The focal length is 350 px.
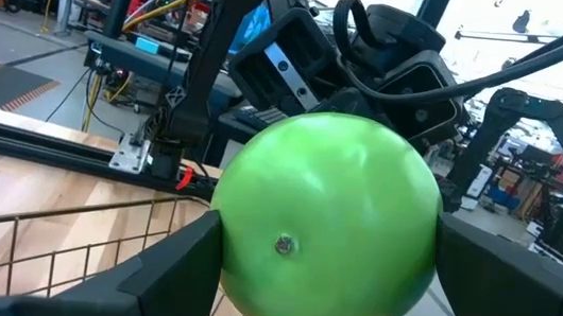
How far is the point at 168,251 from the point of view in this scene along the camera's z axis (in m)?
0.08

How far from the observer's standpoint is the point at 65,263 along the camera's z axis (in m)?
0.38

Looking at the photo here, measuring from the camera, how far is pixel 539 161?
400.8cm

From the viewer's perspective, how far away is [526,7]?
381.7 centimetres

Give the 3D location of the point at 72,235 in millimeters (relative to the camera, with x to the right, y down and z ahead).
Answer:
(-253, 95, 423)

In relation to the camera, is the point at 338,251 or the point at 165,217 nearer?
the point at 338,251

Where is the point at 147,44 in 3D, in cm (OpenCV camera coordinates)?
(-40.8, -34.7, 107.1)

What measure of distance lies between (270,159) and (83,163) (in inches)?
21.78

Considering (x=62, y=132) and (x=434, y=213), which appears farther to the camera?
(x=62, y=132)

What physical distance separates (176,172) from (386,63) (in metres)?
0.45

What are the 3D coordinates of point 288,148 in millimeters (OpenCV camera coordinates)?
(2, -2, 97)

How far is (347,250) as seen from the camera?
87 millimetres

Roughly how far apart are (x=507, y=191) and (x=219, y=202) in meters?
5.04

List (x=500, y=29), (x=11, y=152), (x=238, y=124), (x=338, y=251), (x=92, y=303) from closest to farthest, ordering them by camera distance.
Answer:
(x=92, y=303)
(x=338, y=251)
(x=11, y=152)
(x=238, y=124)
(x=500, y=29)

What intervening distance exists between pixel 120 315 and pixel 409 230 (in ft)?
0.23

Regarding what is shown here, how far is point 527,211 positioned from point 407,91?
15.990 ft

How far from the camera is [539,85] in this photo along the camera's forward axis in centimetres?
399.3

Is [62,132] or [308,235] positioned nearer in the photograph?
[308,235]

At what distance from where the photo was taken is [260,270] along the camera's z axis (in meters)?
0.09

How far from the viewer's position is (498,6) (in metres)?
4.00

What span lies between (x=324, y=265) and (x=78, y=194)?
514 mm

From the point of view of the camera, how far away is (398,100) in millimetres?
206

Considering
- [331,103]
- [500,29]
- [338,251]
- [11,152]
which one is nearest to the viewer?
[338,251]
